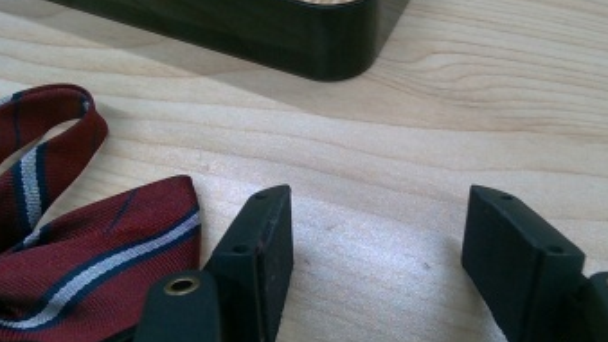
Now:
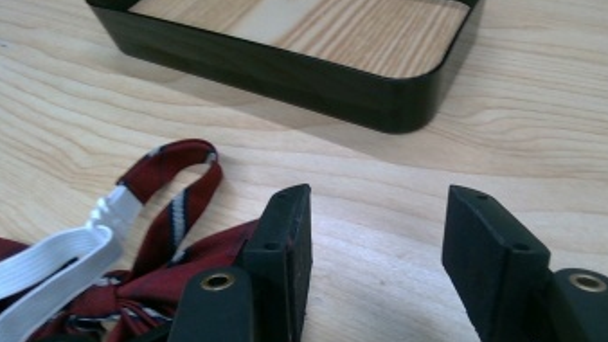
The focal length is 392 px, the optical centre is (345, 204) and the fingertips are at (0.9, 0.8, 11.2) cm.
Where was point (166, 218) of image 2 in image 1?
[10, 186]
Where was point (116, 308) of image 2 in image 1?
out of view
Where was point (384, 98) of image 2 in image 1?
[315, 37]
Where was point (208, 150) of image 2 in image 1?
[82, 99]
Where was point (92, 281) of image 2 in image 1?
out of view
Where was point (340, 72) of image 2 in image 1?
[265, 5]
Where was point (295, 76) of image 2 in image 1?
[210, 13]
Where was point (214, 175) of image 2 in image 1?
[95, 132]
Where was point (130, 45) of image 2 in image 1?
out of view
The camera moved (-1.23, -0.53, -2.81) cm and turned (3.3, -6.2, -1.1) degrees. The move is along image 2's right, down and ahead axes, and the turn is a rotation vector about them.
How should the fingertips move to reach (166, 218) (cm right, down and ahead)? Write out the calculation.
Same point in image 1: (10, 186)
Lens distortion: small
With the camera's turn undone = (10, 186) rotated by (-3.3, 6.2, 1.1) degrees = (78, 204)
Parallax in x = 78 − 166 = -88 px
Pixels from centre = 78 − 345 = -267 px
Depth = (focal length × move right − pixels from centre × move ahead) / parallax = (392 × (-1.23) − (-267) × (-2.81)) / (-88) = (-482.16 − 750.27) / (-88) = -1232.43 / (-88) = 14.0 cm
Right of the camera = (x − centre x) × depth / focal length = (166 − 345) × 14.0 / 392 = -6.4 cm
Down from the camera = (y − centre y) × depth / focal length = (218 − 204) × 14.0 / 392 = 0.5 cm
Offset = (right, down, depth) − fingertips = (-6.4, 0.5, 14.0) − (0.9, 0.8, 11.2) = (-7.3, -0.3, 2.8) cm
Between the fingers? no
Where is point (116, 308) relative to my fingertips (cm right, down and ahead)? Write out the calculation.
Same point in image 1: out of view, so can't triangulate
Estimated depth ≈ 12.3 cm
Right of the camera = (x − centre x) × depth / focal length = (116 − 345) × 12.3 / 392 = -7.2 cm
Down from the camera = (y − centre y) × depth / focal length = (308 − 204) × 12.3 / 392 = 3.3 cm
Offset = (right, down, depth) − fingertips = (-7.2, 3.3, 12.3) − (0.9, 0.8, 11.2) = (-8.1, 2.5, 1.1) cm
Between the fingers? no
